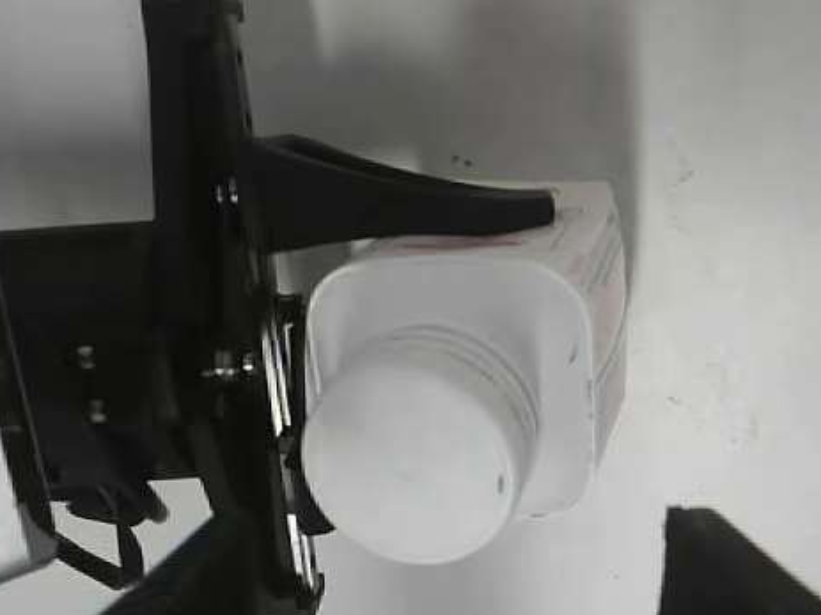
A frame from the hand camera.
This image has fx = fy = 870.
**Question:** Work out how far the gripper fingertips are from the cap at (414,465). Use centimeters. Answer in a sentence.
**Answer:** The distance separating the cap at (414,465) from the fingertips is 3.3 cm.

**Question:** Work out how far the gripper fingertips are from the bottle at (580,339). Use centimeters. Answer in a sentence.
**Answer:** The distance separating the bottle at (580,339) from the fingertips is 6.1 cm.

